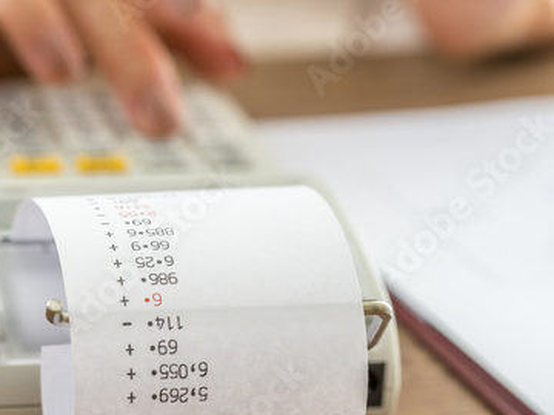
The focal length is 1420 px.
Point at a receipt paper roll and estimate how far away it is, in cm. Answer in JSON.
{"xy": [200, 331], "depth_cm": 25.2}
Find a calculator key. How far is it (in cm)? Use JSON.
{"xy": [102, 163], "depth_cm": 34.5}
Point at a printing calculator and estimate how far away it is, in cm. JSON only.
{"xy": [51, 159], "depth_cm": 34.5}
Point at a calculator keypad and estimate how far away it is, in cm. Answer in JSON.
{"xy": [68, 134], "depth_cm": 36.5}
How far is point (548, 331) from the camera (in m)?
0.303
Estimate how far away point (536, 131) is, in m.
0.408
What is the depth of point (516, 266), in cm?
32.8
